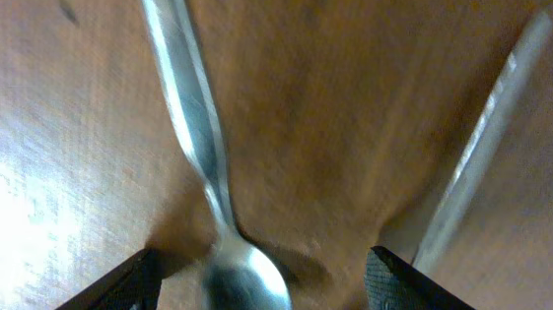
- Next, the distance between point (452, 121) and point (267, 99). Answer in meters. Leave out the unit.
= 0.05
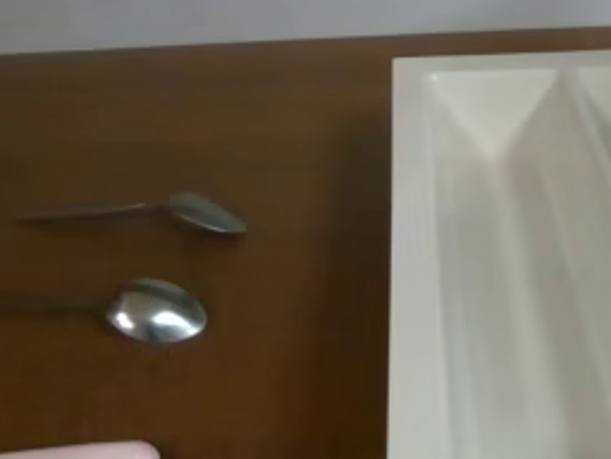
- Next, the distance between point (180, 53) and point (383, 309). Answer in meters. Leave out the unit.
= 0.33
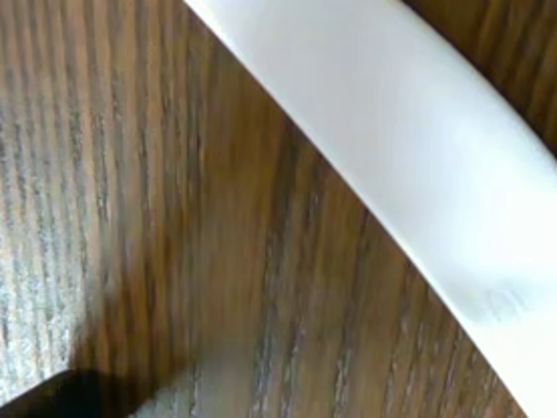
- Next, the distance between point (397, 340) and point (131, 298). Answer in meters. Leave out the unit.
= 0.04
